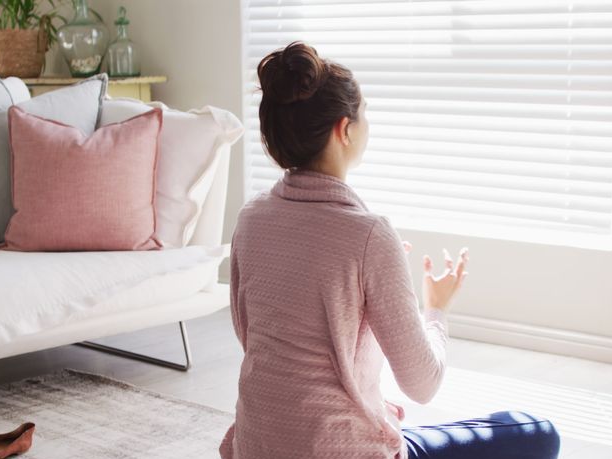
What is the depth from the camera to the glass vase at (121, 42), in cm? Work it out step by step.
Edges: (121, 6), (123, 78)
True size parallel to the image plane ~ 30.1 cm
Apparent size = sqrt((123 - 121)**2 + (78 - 6)**2) = 72 px
Focal length ~ 1140 px
Depth = focal length * true size / apparent size = 1140 * 30.1 / 72 = 476.6 cm
